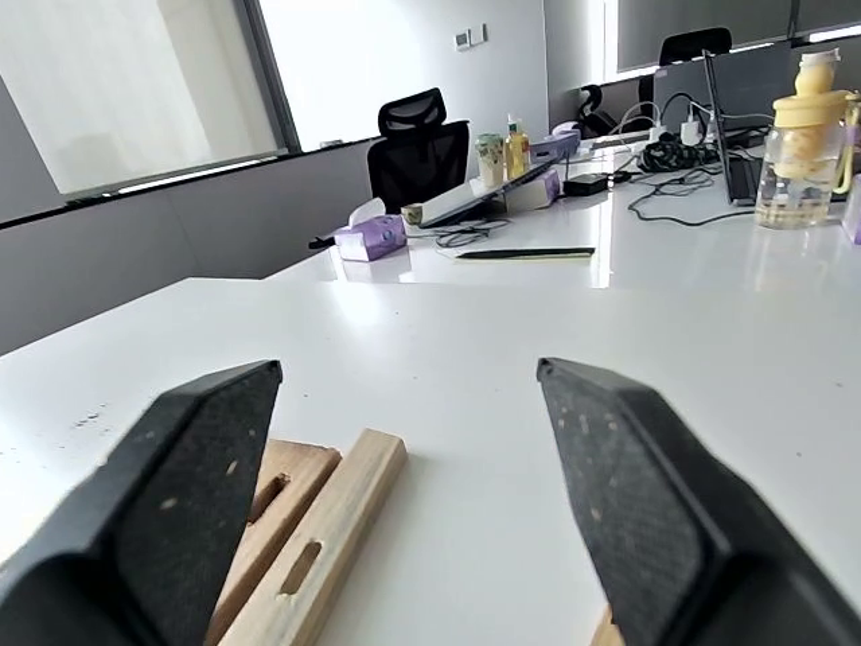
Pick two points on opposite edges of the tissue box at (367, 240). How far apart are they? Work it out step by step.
True size: about 14.1 cm
Endpoints: (337, 251), (403, 228)
Apparent size = sqrt((403 - 337)^2 + (251 - 228)^2) = 70 px
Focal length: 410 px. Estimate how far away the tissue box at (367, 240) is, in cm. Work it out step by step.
Distance = focal length * true size / apparent size = 410 * 14.1 / 70 = 82.6 cm
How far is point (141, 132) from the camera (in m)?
1.48
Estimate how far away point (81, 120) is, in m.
1.32
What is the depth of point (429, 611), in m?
0.20
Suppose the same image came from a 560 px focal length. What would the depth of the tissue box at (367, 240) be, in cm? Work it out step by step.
Distance = focal length * true size / apparent size = 560 * 14.1 / 70 = 112.8 cm
